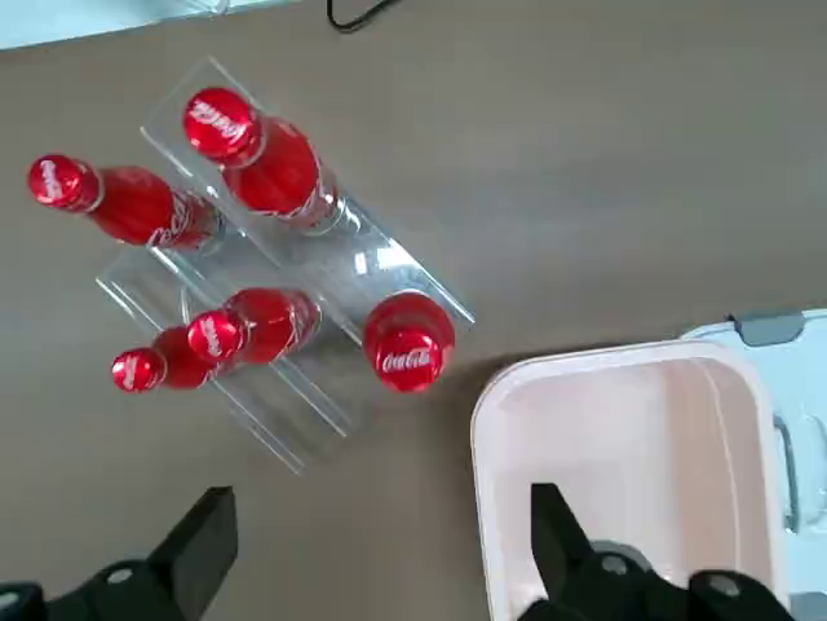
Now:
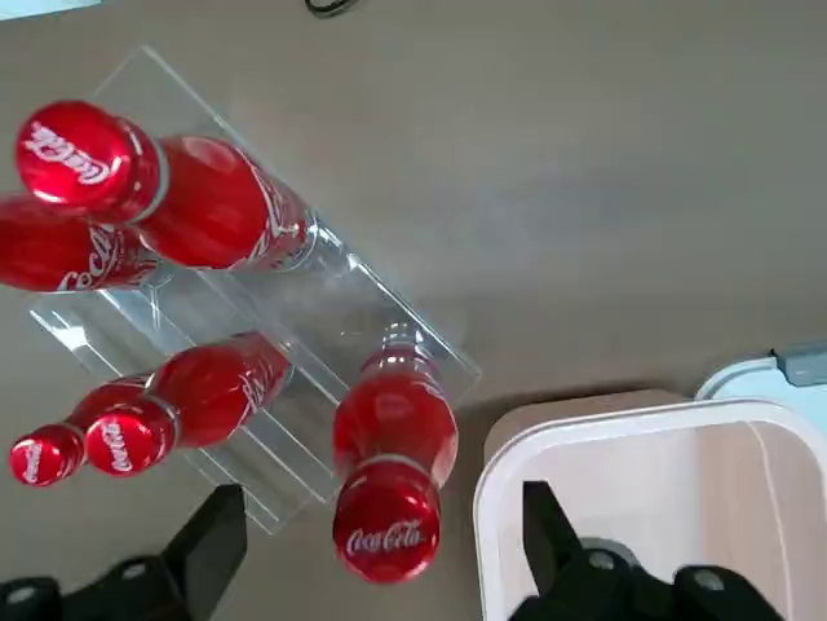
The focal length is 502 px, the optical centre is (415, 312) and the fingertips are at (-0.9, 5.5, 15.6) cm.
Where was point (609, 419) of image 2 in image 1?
[587, 355]
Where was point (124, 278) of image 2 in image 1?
[190, 240]
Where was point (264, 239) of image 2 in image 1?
[313, 195]
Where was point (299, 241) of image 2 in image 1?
[332, 207]
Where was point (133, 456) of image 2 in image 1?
[223, 345]
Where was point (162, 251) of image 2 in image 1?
[247, 198]
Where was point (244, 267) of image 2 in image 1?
[299, 216]
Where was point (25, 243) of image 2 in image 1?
[131, 202]
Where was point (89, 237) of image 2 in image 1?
[173, 203]
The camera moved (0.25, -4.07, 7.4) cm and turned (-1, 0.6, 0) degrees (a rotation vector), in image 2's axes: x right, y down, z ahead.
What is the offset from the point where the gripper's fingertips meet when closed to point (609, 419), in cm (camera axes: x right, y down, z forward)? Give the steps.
Match in image 1: (587, 355)
Lens distortion: small
Without the rotation = (587, 355) rotated by (1, -0.6, 0) degrees = (581, 346)
Disparity in y = 346 - 419 = -73 px
Pixels from centre = 346 - 312 = 34 px
Depth = (focal length × move down - pixels from centre × move ahead) / disparity = (502 × (-4.07) - 34 × 7.4) / (-73) = (-2043.14 - 251.6) / (-73) = -2294.74 / (-73) = 31.4 cm
Right of the camera = (x - centre x) × depth / focal length = (609 - 415) × 31.4 / 502 = 12.1 cm
Down from the camera = (y - centre y) × depth / focal length = (419 - 312) × 31.4 / 502 = 6.7 cm
From the fingertips = (right, down, depth) - fingertips = (12.1, 6.7, 31.4) - (-0.9, 5.5, 15.6) = (13.0, 1.2, 15.8) cm
Between the fingers? no
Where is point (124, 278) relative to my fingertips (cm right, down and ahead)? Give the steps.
Match in image 1: (190, 240)
Lens distortion: small
Without the rotation = (190, 240) rotated by (1, -0.6, 0) degrees = (183, 231)
Disparity in x = 183 - 124 = 59 px
Pixels from centre = 183 - 415 = -232 px
Depth = (focal length × move right - pixels from centre × move ahead) / disparity = (502 × 0.25 - (-232) × 7.4) / 59 = (125.5 - (-1716.8)) / 59 = 1842.3 / 59 = 31.2 cm
Right of the camera = (x - centre x) × depth / focal length = (124 - 415) × 31.2 / 502 = -18.1 cm
Down from the camera = (y - centre y) × depth / focal length = (278 - 312) × 31.2 / 502 = -2.1 cm
From the fingertips = (right, down, depth) - fingertips = (-18.1, -2.1, 31.2) - (-0.9, 5.5, 15.6) = (-17.2, -7.6, 15.6) cm
Between the fingers? no
